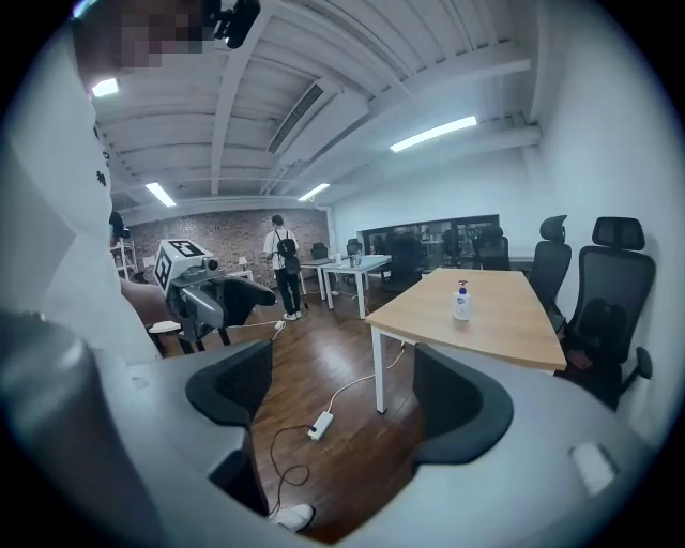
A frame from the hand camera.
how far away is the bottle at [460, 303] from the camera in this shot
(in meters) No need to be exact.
~0.55 m.
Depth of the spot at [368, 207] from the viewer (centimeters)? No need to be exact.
~374 cm.
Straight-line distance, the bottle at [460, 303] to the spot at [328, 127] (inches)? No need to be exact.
~85 in.
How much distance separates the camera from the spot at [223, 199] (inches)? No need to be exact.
~111 in.
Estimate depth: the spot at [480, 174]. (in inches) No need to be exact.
~77 in.
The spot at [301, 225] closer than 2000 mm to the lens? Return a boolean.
False
